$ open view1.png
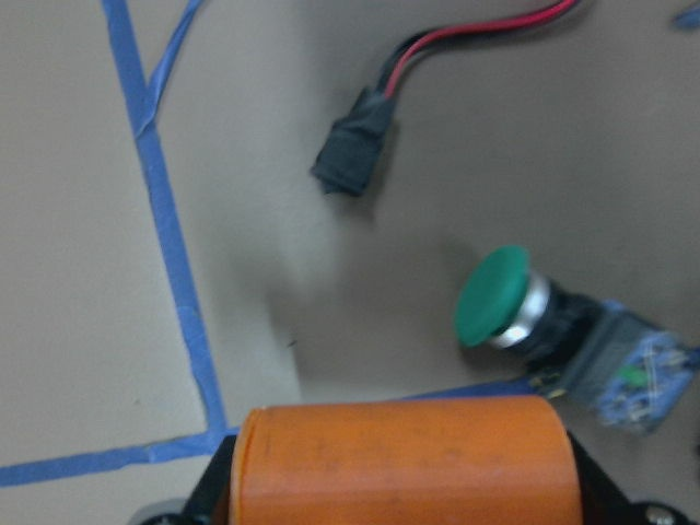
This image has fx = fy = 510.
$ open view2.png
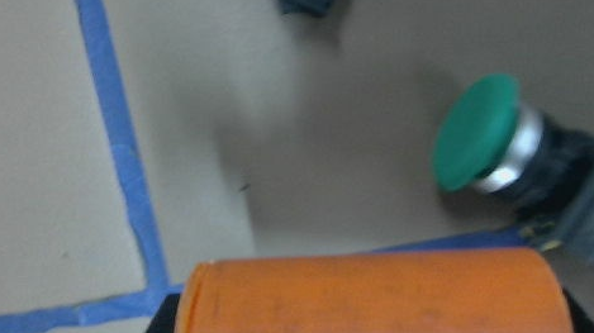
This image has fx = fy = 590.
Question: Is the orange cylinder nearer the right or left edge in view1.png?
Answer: Right.

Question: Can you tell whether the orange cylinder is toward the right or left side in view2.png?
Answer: Right.

